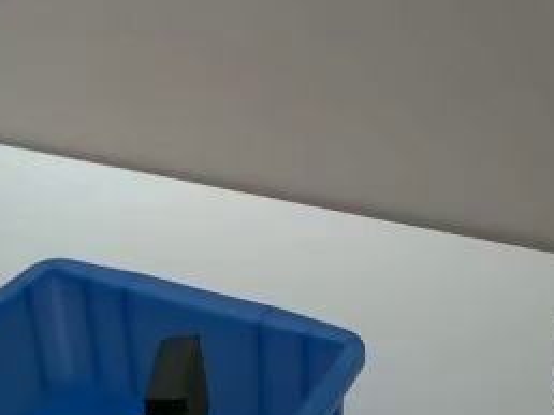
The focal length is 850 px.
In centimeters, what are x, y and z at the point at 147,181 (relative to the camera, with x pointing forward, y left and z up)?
(68.0, 10.1, 2.1)

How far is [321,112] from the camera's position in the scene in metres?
0.613

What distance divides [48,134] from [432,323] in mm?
389

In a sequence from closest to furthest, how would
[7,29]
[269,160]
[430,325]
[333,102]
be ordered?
[430,325] < [333,102] < [269,160] < [7,29]

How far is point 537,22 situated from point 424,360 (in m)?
0.221

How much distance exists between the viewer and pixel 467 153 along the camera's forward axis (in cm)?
57.7

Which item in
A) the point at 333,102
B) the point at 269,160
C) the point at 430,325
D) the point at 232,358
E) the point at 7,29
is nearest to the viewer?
the point at 232,358

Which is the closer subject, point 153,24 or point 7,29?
point 153,24

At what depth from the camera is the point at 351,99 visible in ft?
1.963

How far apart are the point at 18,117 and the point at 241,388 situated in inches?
16.48

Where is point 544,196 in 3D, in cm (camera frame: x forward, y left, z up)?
(56.6, -18.3, 0.7)

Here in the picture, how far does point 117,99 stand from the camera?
27.09 inches

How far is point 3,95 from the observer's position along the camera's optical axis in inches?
29.15

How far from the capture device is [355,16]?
1.863ft

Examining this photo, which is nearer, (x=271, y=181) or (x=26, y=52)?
(x=271, y=181)

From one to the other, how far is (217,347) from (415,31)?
26.1cm

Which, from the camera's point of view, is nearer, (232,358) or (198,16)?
(232,358)

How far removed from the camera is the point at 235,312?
0.401 meters

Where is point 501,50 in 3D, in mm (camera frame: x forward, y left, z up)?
(534, -146, 102)

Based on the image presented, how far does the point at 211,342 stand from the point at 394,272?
0.183 metres

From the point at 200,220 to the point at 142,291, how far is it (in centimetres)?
20.8

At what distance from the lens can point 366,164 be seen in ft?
2.019

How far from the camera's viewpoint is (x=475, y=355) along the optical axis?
479mm
